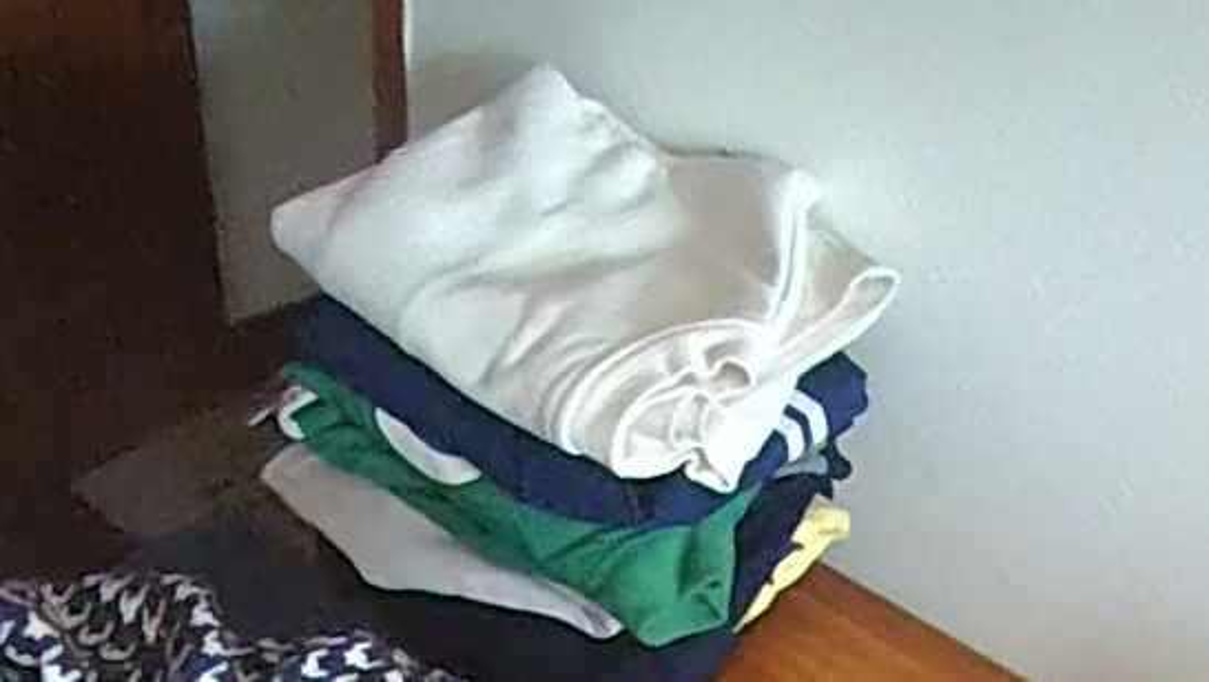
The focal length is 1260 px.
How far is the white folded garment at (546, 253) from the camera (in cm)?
62.1
